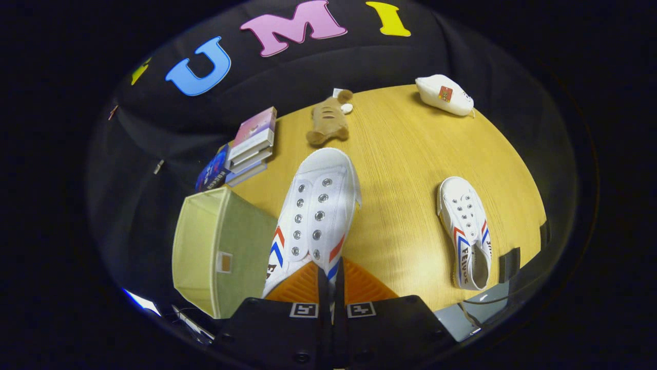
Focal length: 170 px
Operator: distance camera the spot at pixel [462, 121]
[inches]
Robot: Somewhere near 14.0 in.
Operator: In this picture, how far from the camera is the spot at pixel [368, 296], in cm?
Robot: 7.9 cm from the camera.
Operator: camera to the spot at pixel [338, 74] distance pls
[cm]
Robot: Roughly 51.7 cm.
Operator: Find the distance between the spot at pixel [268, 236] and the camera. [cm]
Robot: 31.1 cm from the camera.
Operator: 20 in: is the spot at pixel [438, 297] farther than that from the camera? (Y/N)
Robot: N.
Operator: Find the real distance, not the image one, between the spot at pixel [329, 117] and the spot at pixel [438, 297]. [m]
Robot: Around 0.532 m, point to point.
